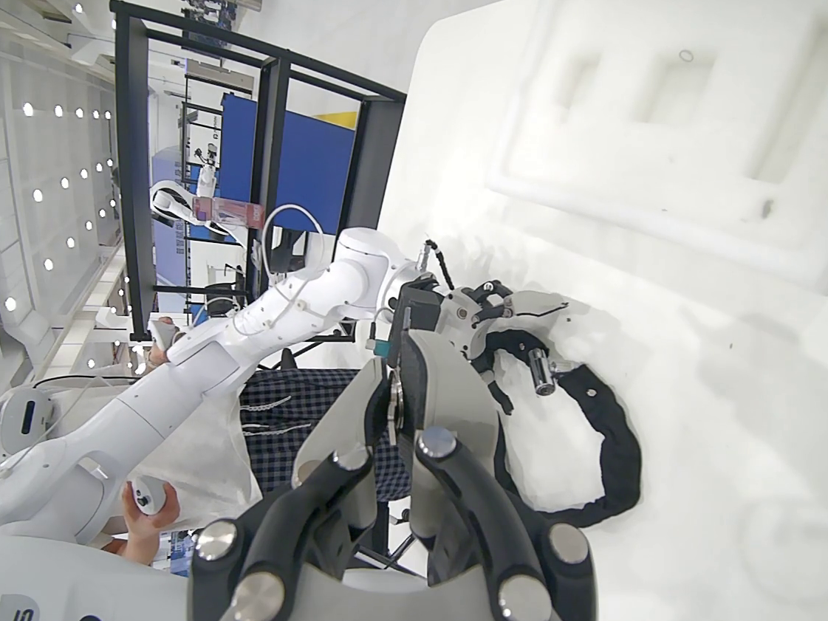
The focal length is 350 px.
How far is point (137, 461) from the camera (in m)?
0.484
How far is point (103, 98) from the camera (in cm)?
470.7
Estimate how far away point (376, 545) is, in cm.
101.0
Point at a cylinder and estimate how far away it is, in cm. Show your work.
Location: (541, 372)
Endpoints: (535, 348), (547, 396)
Span in the image = √((547 − 535)² + (396 − 348)²) = 49 px
True span ≈ 5.1 cm
Depth = focal length × true span / span in the image = 350 × 5.1 / 49 = 36.4 cm
